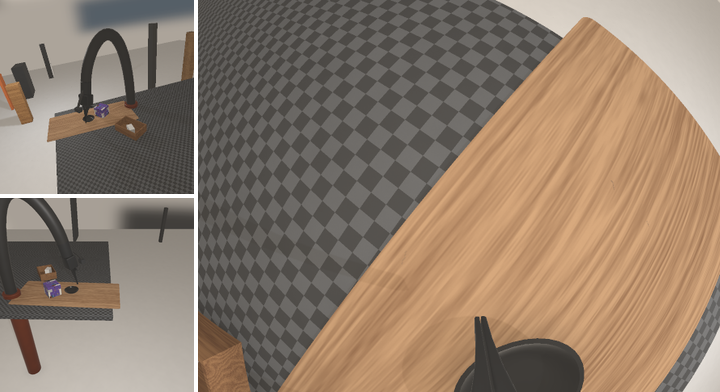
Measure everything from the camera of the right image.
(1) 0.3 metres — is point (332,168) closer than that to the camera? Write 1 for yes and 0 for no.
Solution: 1
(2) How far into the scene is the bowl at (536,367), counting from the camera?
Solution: about 0.113 metres
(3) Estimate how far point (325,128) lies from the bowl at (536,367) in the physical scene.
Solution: about 0.188 metres
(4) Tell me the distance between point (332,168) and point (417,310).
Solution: about 0.092 metres
